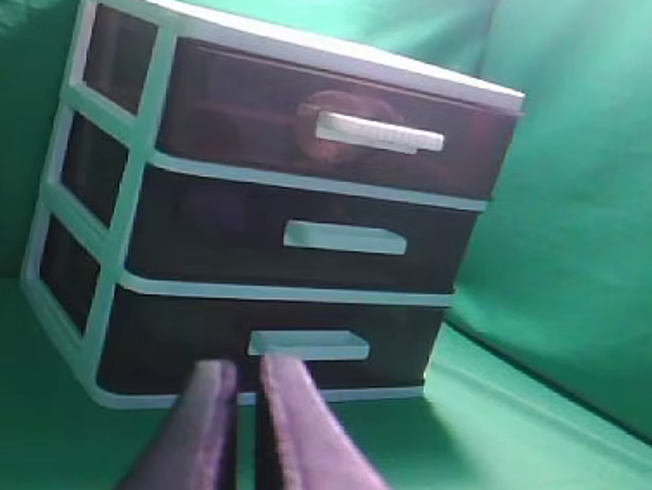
Operator: I'm wondering how far pixel column 466, row 309 is from pixel column 367, row 149. Use centimeters.
Robot: 41.4
Operator: At which pixel can you see any drawer, and how far away, in centimeters? Answer "can't see it" if you can't see it.
Robot: column 255, row 111, 61.2 centimeters
